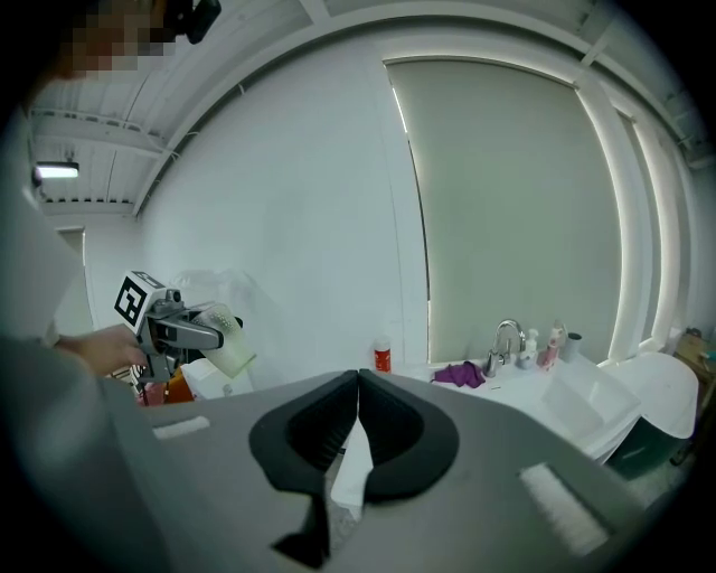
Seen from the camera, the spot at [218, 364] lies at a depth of 18.2 centimeters.
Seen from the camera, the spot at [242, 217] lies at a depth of 80.2 centimeters.
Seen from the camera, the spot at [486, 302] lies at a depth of 69.5 centimeters.
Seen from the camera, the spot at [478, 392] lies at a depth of 47.2 centimeters.
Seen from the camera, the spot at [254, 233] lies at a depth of 79.0 centimeters.
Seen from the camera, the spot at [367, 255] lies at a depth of 66.1 centimeters.
